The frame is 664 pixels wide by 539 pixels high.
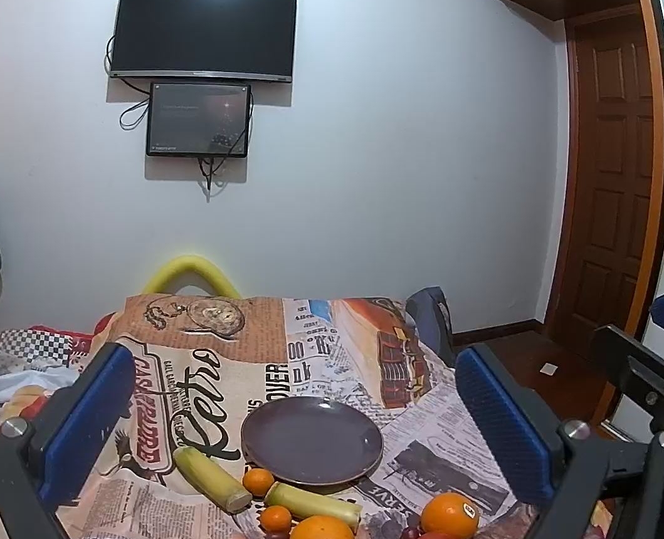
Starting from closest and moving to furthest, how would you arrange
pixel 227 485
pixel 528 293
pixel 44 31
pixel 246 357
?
pixel 227 485, pixel 246 357, pixel 44 31, pixel 528 293

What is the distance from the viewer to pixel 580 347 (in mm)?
1941

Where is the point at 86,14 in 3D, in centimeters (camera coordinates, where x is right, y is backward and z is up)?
(-98.4, -107.0, 102.3)

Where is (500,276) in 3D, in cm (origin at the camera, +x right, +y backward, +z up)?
(98.0, -210.1, -5.3)

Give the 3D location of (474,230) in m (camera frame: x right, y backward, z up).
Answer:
(0.761, -1.944, 0.195)

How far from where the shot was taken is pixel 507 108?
1.83 m

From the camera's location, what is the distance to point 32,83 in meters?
1.07

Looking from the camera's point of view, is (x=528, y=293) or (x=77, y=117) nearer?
(x=77, y=117)

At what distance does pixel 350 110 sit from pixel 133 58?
0.93m

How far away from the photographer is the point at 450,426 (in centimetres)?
55.9

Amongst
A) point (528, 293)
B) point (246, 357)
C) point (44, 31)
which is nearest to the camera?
point (246, 357)

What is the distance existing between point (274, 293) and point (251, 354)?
0.94 meters

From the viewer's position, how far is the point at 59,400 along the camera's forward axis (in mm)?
77

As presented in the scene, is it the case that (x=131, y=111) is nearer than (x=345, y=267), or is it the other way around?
(x=131, y=111)

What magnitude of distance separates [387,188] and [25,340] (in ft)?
4.99

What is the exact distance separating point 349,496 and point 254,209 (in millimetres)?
1288

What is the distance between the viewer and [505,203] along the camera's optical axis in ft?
6.48

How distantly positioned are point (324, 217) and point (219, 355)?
3.426 ft

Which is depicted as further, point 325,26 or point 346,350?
point 325,26

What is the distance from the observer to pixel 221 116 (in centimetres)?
132.5

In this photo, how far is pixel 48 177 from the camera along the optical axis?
120.7 centimetres

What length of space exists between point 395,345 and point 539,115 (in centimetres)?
189.9

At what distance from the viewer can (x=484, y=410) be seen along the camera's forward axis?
105 mm
